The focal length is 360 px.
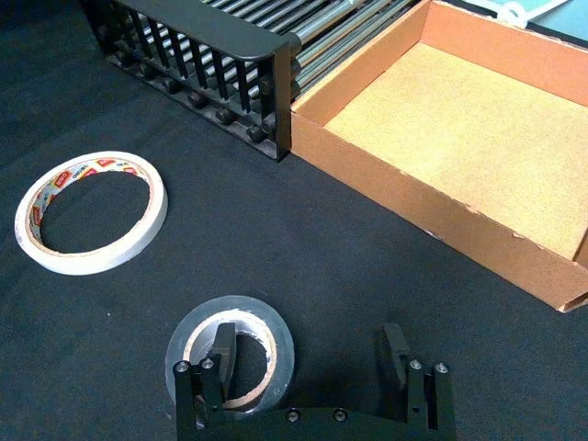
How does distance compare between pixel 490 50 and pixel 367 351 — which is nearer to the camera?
pixel 367 351

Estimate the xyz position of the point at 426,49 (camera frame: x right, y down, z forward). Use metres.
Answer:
(0.126, -0.170, 0.346)

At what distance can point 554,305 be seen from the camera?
19.7 cm

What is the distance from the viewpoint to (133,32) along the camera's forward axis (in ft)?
0.991

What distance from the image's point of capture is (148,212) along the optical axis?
223 mm

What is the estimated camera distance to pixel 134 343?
18.9 centimetres

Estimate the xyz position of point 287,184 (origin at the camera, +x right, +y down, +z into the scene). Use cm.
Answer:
(-0.6, -2.9, 24.9)

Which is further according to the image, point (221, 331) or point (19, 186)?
point (19, 186)

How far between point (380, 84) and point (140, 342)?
27.4 cm

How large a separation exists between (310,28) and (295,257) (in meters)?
0.143

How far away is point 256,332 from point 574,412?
0.156 meters

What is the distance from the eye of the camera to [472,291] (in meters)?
0.204

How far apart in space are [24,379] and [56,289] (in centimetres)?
4.8

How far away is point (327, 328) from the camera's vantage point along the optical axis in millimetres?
193

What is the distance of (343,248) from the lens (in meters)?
0.220

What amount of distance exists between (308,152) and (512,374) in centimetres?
17.7

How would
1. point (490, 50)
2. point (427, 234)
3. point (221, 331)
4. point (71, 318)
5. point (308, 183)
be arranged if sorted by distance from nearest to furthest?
point (221, 331), point (71, 318), point (427, 234), point (308, 183), point (490, 50)

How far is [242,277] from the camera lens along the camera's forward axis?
21.0 centimetres

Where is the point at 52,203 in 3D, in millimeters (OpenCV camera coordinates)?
(-163, -15, 240)

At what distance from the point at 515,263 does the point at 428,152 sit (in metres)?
0.108

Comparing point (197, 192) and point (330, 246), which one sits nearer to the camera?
point (330, 246)

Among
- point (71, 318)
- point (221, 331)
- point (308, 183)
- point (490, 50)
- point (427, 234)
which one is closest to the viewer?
point (221, 331)

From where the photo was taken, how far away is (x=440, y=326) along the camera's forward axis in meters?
0.193
